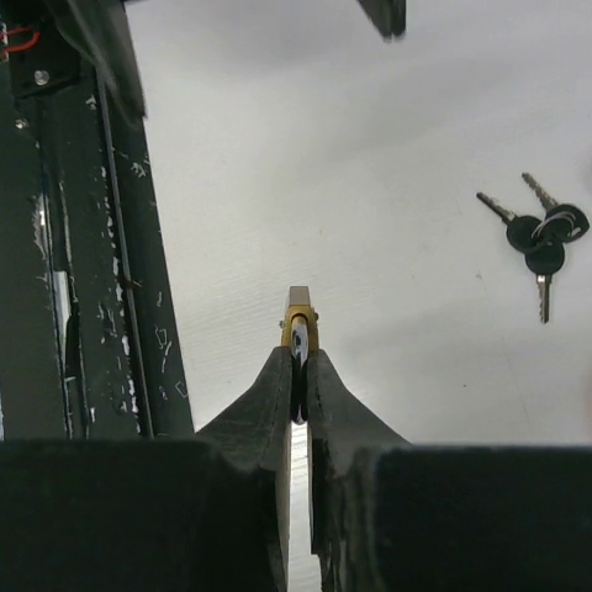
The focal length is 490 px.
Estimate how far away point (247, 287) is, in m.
0.386
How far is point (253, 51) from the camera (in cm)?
43.4
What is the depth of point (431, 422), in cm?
34.0
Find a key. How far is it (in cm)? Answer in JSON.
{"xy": [544, 262], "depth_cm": 34.3}
